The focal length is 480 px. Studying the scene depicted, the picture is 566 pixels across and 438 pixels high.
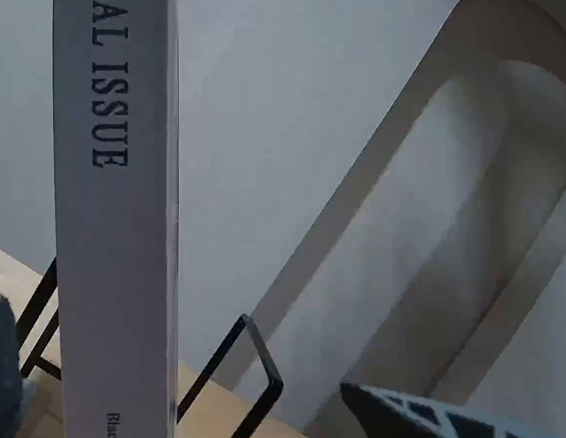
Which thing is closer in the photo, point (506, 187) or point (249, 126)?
point (249, 126)

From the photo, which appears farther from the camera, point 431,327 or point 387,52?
point 431,327

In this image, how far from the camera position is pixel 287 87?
140.1cm

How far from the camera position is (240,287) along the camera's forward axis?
1.418m

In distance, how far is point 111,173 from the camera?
151 millimetres

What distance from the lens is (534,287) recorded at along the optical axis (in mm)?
1680

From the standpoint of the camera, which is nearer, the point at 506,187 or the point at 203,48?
the point at 203,48

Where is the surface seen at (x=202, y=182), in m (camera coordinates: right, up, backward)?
(-0.223, 0.107, -1.370)

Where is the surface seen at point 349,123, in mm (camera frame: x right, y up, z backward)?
(200, 280, -1449)

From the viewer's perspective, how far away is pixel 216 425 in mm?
472

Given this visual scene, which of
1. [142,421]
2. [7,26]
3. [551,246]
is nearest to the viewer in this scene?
[142,421]

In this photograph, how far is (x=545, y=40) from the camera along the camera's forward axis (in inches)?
70.78

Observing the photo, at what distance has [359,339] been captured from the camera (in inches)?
67.58

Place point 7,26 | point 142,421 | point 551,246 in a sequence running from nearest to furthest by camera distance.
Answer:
point 142,421
point 7,26
point 551,246

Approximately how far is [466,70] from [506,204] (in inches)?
19.46

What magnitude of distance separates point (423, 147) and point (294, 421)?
1064mm

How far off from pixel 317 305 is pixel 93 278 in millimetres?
1558

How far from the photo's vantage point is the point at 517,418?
65.21 inches

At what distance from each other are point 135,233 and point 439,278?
1.737m

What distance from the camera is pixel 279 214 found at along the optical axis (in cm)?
142.5

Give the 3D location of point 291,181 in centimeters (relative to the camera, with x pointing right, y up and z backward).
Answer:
(3.1, 11.0, -142.5)

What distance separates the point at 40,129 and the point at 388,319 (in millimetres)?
1352

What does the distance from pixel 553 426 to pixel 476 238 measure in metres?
0.734
